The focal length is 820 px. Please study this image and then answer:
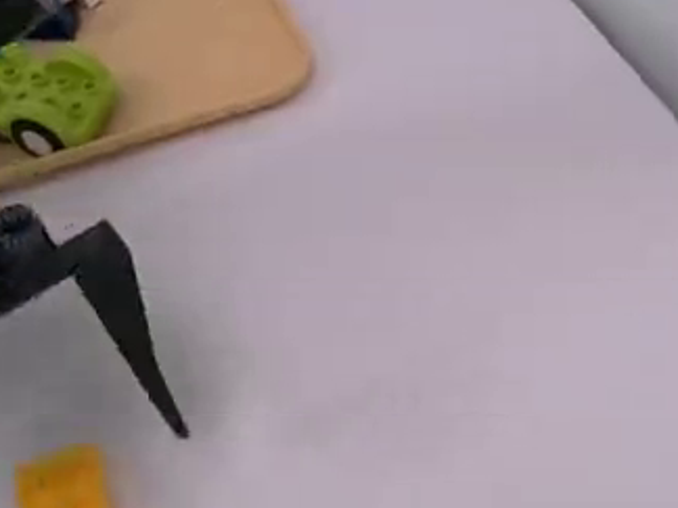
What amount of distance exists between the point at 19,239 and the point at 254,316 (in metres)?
0.139

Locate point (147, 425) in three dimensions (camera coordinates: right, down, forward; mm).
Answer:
(-86, 78, 378)

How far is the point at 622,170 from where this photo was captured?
45.4 centimetres

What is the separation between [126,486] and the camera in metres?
0.360

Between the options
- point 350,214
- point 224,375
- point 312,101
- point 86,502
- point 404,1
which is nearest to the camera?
point 86,502

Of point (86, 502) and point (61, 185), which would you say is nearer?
point (86, 502)

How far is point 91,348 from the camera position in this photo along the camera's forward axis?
40.6 centimetres

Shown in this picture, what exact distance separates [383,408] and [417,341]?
0.130 feet

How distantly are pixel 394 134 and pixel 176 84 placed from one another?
133mm

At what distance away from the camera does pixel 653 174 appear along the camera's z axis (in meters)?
0.451

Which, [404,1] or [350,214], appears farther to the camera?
[404,1]

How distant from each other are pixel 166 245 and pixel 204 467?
12.8 centimetres

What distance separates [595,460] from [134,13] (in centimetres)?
39.5

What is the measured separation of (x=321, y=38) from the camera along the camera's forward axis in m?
0.534

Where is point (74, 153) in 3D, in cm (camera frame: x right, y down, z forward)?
(-13.9, -5.2, 46.7)

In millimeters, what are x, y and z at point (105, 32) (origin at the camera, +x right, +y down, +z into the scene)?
(-141, -134, 544)

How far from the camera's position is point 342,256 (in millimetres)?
428

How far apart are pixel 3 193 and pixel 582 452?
13.11 inches

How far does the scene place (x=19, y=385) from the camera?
1.300 ft

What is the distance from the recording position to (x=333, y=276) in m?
0.420

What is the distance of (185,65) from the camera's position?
0.520 metres

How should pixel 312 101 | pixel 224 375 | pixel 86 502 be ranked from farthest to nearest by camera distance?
1. pixel 312 101
2. pixel 224 375
3. pixel 86 502

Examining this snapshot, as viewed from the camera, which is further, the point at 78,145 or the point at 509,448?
the point at 78,145
